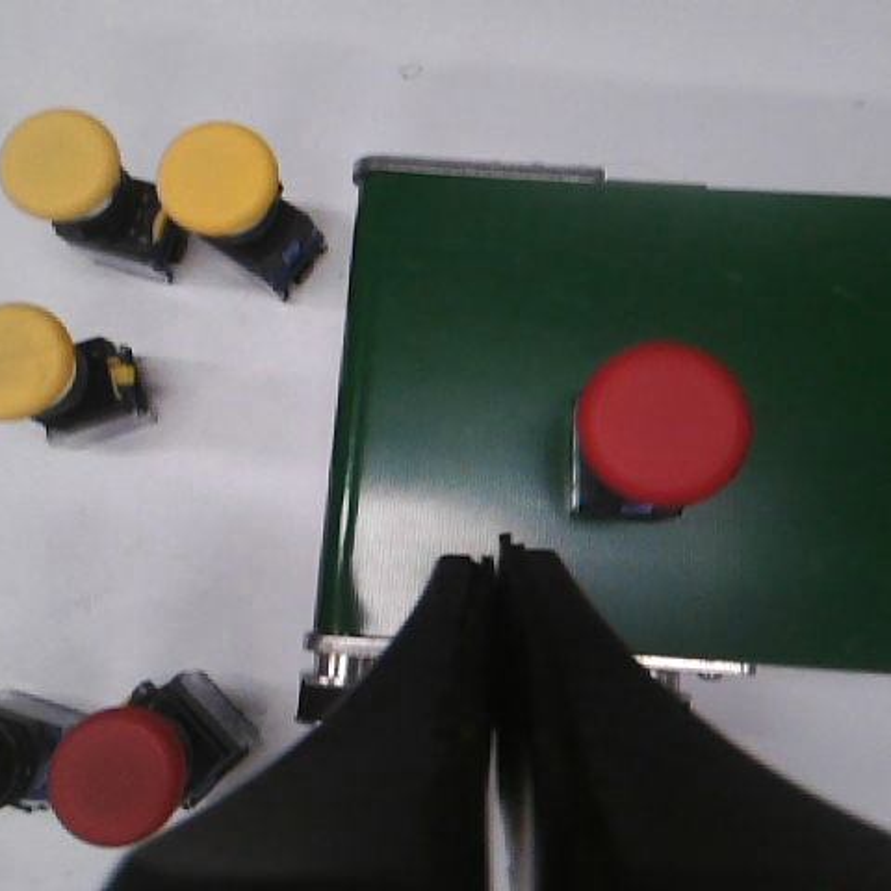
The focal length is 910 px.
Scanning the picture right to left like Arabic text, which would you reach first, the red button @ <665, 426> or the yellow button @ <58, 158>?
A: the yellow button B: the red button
B: the red button

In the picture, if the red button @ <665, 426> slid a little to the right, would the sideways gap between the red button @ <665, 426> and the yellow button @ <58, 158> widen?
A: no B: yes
B: yes

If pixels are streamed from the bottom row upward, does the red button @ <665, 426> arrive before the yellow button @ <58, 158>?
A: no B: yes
B: yes

